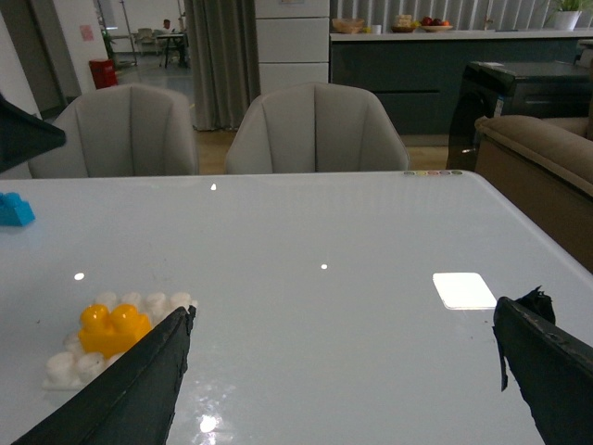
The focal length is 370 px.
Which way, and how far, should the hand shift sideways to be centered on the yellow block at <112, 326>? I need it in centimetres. left: 19.8
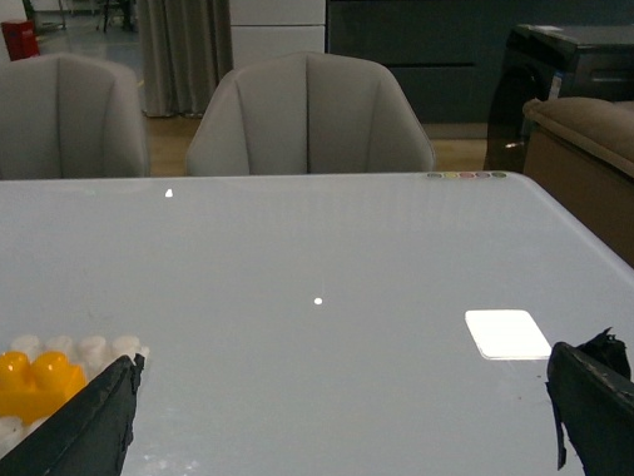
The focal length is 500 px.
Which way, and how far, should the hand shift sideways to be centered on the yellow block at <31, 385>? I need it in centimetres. left: 19.8
